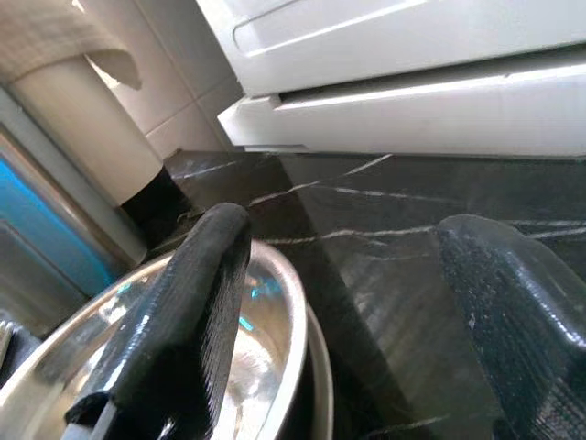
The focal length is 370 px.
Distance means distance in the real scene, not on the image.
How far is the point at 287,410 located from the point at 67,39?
369mm

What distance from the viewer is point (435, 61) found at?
0.259 m

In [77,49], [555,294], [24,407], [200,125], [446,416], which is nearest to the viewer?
[555,294]

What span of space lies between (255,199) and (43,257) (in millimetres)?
167

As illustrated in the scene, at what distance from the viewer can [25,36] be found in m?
0.280

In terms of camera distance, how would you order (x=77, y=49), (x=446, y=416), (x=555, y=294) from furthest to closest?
(x=77, y=49) → (x=446, y=416) → (x=555, y=294)

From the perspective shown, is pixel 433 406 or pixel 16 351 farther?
pixel 16 351

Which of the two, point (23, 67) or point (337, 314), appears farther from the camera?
point (23, 67)

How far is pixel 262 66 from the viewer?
1.320 ft

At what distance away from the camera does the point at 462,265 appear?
8.6 centimetres

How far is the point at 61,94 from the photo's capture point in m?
0.296

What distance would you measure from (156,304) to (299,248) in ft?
0.594

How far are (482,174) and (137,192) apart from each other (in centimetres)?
32.8

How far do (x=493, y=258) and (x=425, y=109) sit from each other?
0.234 metres

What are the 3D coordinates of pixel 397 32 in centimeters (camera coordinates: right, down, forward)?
(7.5, -13.3, 26.4)

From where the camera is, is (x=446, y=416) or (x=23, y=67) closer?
(x=446, y=416)

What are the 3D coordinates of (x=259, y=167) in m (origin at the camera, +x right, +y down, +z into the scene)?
(-0.036, -0.050, 0.376)

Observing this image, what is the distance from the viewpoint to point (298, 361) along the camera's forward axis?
11.9 centimetres

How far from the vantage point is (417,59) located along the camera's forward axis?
0.266 meters

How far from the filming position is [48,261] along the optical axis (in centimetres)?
26.6

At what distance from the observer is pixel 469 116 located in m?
0.258

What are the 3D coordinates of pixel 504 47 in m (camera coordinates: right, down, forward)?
(0.129, -0.104, 0.224)
